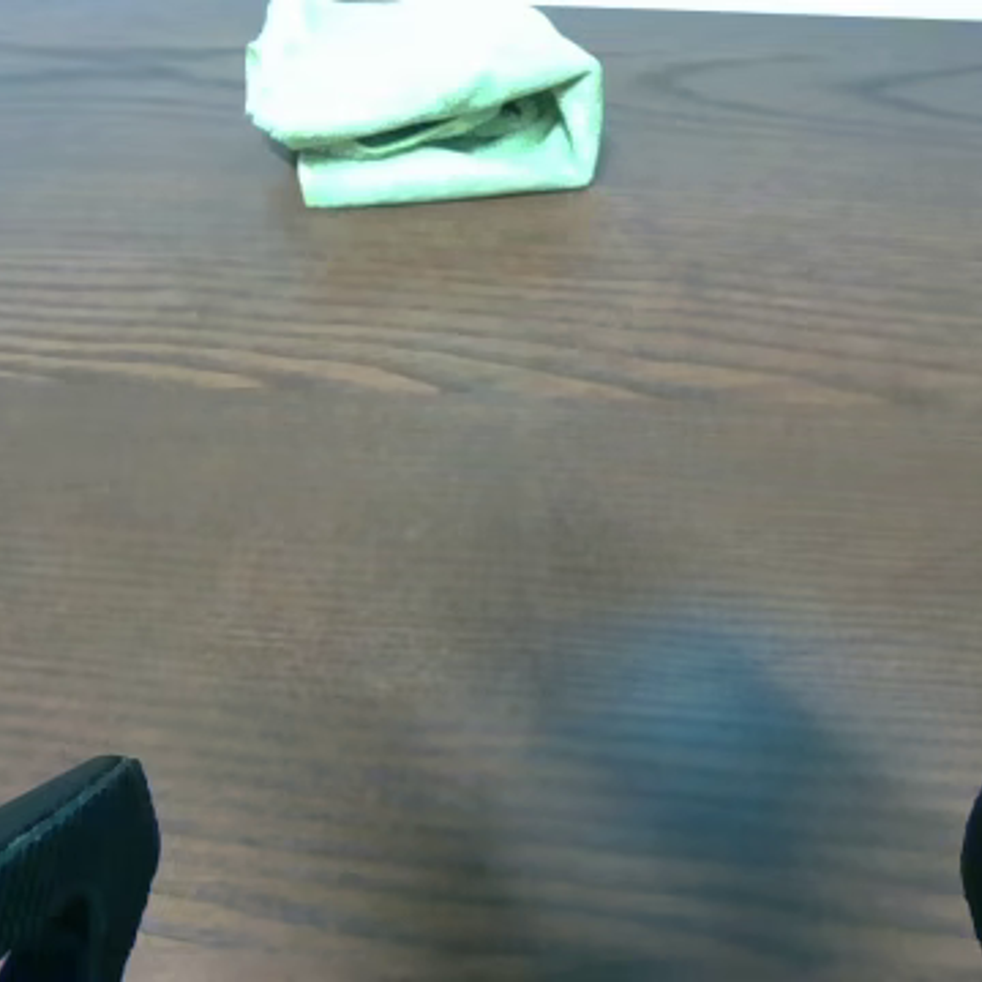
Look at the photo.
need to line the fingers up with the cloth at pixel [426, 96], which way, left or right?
left

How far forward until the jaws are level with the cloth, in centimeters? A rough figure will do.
32

